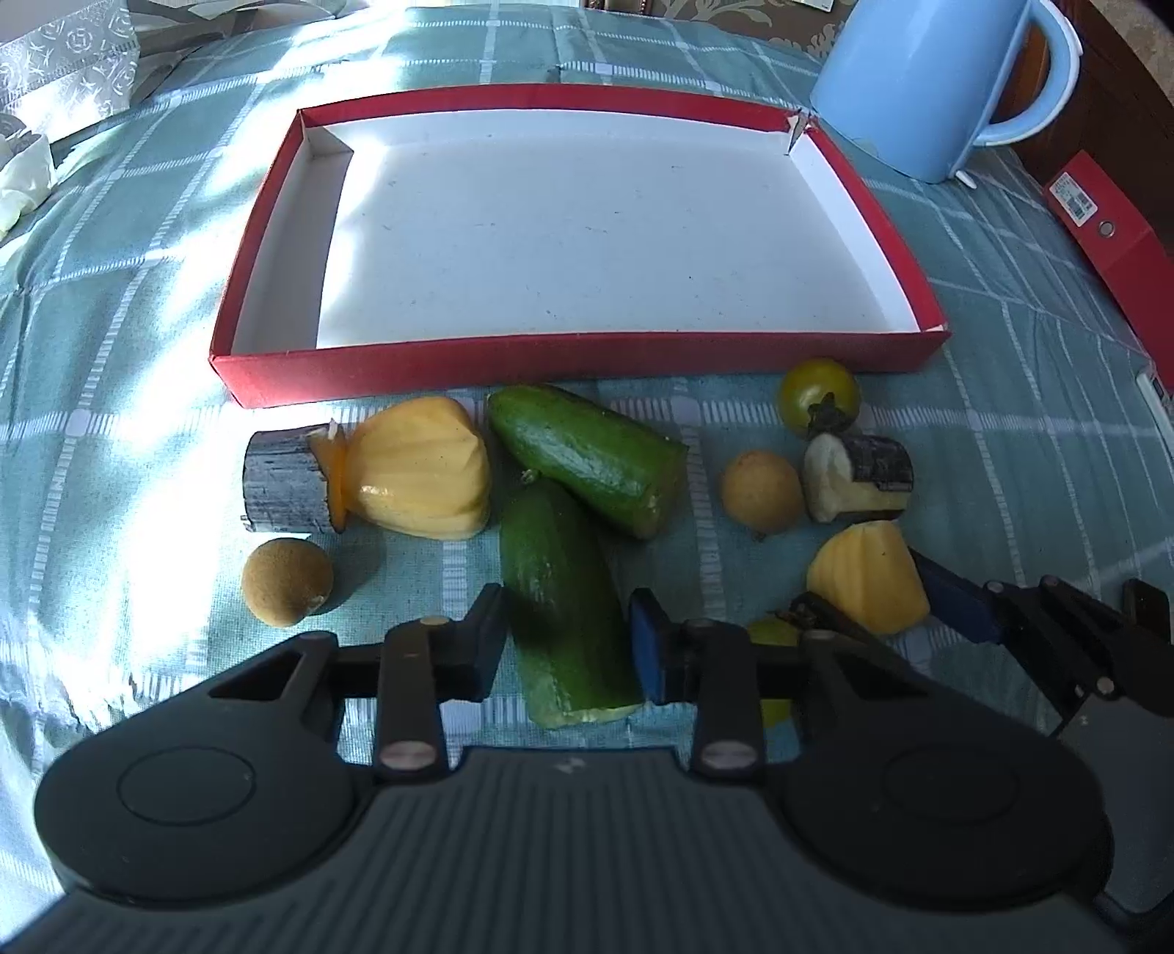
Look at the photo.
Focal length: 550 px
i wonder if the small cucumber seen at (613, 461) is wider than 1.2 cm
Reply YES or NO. YES
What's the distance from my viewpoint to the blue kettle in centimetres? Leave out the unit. 29.1
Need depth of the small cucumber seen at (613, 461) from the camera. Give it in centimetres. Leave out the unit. 16.5
